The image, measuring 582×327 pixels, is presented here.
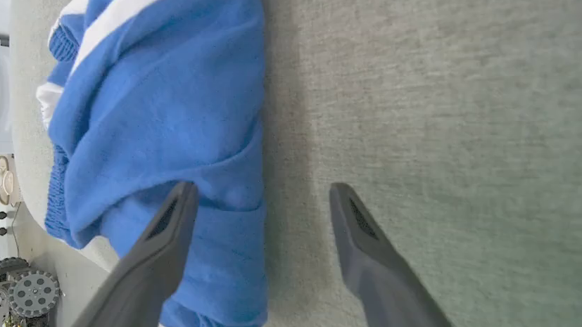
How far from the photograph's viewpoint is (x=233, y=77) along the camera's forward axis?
116mm

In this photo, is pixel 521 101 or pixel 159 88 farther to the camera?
pixel 159 88

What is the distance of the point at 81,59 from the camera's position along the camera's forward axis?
0.121 m

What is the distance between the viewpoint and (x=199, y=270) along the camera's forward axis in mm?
120

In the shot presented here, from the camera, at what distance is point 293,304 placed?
0.471 feet

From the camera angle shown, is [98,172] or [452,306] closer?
[452,306]

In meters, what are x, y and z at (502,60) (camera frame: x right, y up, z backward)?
(0.052, 0.026, -0.088)

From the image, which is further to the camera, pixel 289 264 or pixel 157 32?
pixel 289 264

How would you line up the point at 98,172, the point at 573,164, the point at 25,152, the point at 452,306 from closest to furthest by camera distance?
1. the point at 573,164
2. the point at 452,306
3. the point at 98,172
4. the point at 25,152

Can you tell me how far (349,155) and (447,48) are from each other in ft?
0.141

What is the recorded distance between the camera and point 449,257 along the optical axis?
10.3 centimetres

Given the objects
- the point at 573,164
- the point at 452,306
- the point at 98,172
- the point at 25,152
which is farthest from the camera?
the point at 25,152

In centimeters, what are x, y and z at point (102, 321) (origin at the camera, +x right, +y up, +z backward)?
(-3.4, -2.9, -6.1)

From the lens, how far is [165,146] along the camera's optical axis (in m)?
0.117

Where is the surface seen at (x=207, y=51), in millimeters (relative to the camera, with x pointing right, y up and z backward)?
(-27, 36, -110)

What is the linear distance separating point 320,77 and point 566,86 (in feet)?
0.220

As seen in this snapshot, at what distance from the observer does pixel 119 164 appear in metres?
0.124

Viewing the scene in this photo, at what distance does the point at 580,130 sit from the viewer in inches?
3.20

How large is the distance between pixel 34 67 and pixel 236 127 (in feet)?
1.143

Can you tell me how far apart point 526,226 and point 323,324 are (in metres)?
0.079

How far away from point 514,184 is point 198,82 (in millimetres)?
94

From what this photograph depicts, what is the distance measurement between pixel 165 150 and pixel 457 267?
9.8 centimetres

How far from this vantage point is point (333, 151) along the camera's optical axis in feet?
0.399
